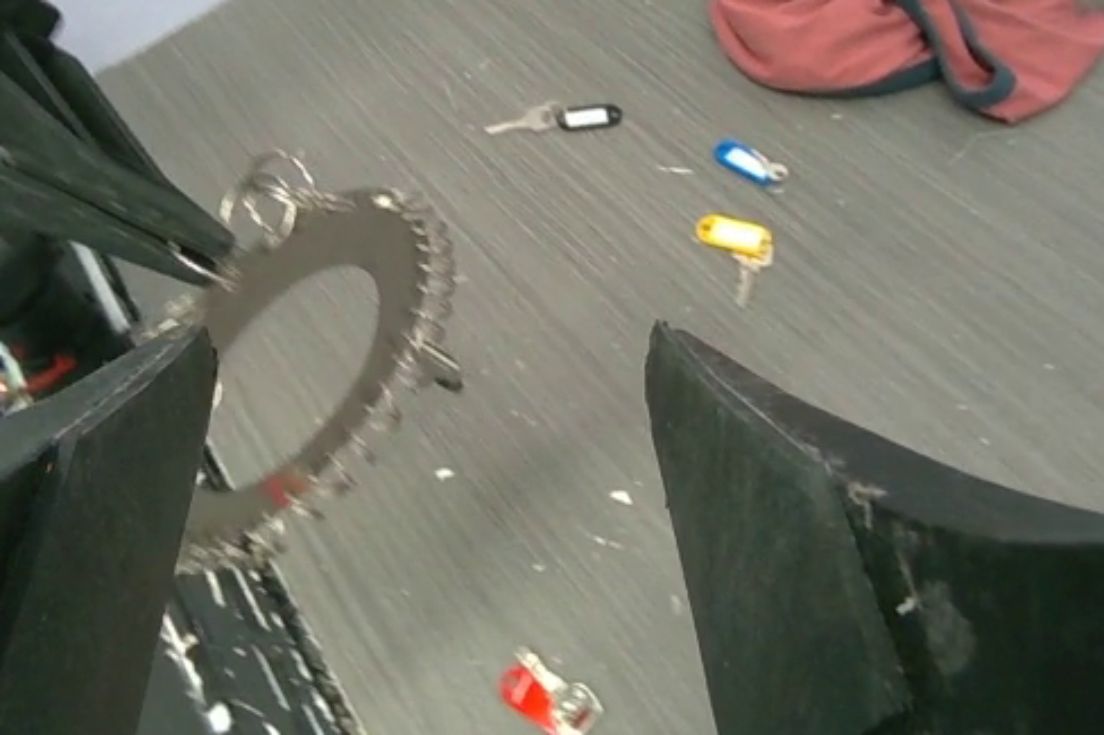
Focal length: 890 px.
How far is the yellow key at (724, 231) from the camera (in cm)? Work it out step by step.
Real size ≈ 4.8 cm
Opposite edges: (698, 223), (769, 246)
Size in pixels = √((769 - 698)² + (246 - 223)²) = 75 px
Depth = focal length · real size / size in pixels = 890 · 4.8 / 75 = 57.0 cm
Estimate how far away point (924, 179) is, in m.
0.592
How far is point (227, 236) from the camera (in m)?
0.228
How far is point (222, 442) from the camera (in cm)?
58.4
